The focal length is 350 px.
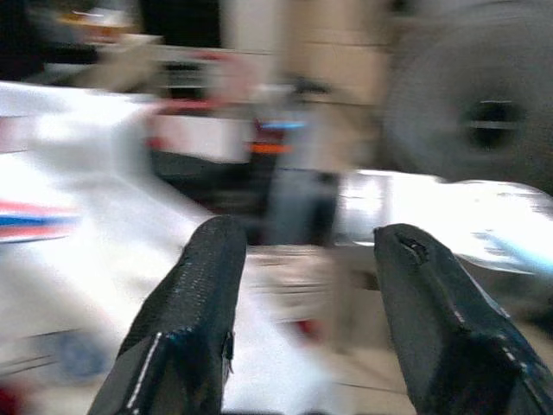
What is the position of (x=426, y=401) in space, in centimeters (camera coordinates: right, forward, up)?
(2.8, 6.8, -3.7)

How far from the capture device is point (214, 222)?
0.090 m

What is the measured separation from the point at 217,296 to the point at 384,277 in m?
0.047

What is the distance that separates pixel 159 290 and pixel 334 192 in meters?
0.125

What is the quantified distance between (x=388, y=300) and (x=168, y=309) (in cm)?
5.7

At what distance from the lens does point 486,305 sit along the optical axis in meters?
0.064

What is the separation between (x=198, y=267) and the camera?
0.071 meters

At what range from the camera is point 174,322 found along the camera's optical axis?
60mm

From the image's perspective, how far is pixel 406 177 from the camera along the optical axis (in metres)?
0.189

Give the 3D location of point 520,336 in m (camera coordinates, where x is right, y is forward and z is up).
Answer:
(0.041, 0.060, -0.022)

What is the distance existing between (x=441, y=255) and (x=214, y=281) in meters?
0.049

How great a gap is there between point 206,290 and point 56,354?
0.186 meters

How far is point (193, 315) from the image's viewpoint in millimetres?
60

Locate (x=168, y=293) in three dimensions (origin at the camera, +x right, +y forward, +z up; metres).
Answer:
(-0.020, 0.065, -0.016)

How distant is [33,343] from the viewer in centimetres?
19.6

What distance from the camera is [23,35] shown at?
34.01 inches

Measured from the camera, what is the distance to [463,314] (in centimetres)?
6.2
